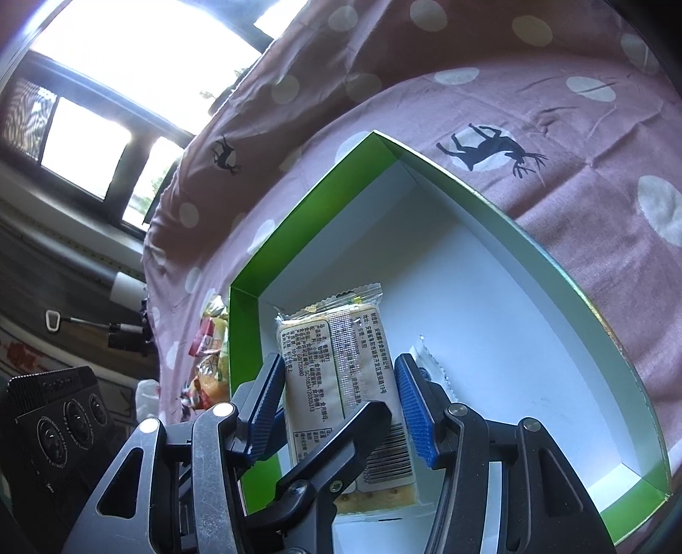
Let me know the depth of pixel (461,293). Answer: Approx. 15.5 cm
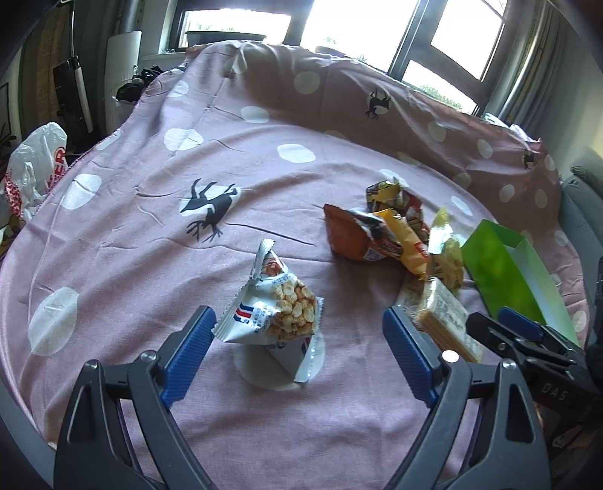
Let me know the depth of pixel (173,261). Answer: Approx. 17.0 cm
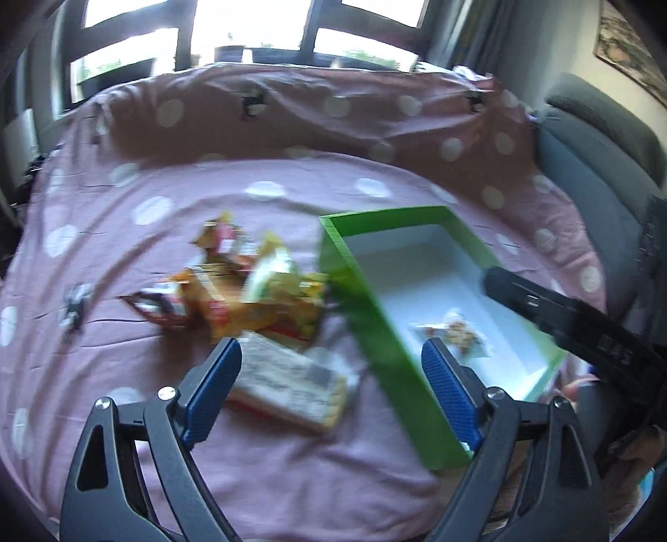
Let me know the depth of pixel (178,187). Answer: Approx. 36.9 cm
